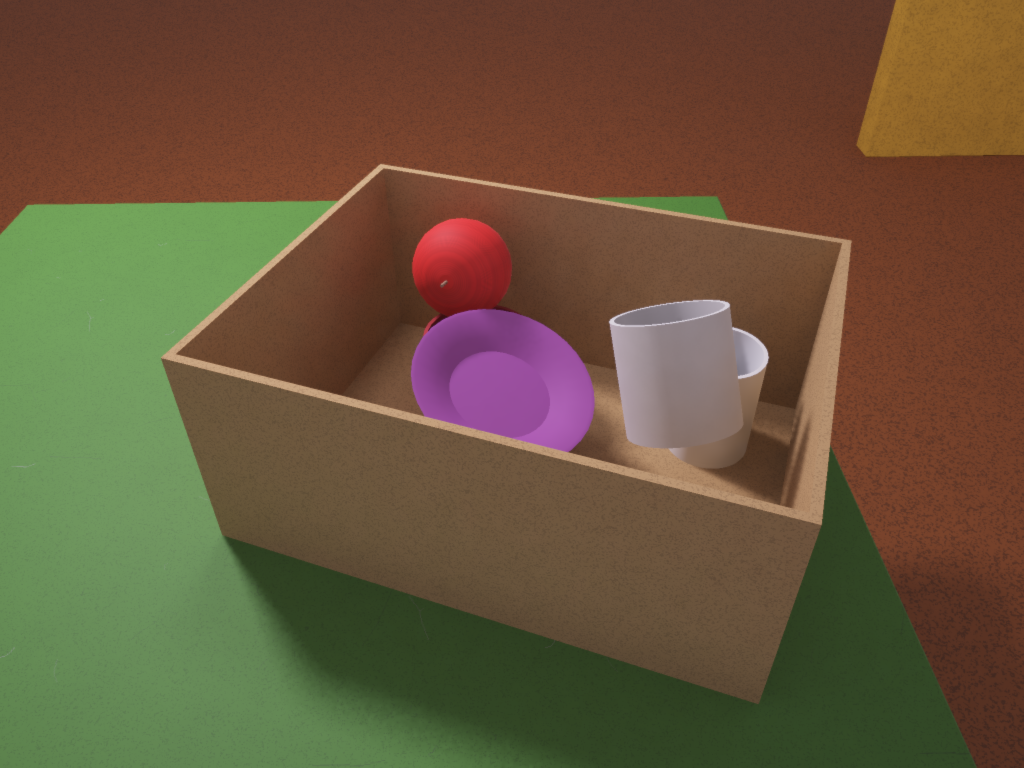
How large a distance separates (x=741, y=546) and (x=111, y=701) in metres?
0.402

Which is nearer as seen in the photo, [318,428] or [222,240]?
[318,428]

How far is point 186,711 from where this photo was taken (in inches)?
20.43

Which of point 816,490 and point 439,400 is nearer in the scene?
point 816,490

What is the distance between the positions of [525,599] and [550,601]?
0.018m

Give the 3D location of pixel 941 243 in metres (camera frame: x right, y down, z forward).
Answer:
(1.133, -0.371, 2.184)

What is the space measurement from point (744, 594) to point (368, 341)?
0.440 meters

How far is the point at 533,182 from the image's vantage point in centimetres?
247.1

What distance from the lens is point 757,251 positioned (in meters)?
0.655

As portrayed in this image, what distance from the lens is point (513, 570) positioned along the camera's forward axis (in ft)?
1.726

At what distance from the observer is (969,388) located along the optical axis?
1.725 m

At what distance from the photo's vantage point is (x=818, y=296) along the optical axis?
2.166 ft

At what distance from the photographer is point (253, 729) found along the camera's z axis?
51.0 centimetres

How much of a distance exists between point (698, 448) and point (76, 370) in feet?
1.899

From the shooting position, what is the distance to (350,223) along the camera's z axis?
697 millimetres

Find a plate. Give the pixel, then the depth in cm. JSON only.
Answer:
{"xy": [504, 378], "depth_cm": 64.2}

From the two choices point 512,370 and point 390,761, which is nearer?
point 390,761

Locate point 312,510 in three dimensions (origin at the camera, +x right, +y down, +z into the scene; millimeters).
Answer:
(-136, 86, 565)
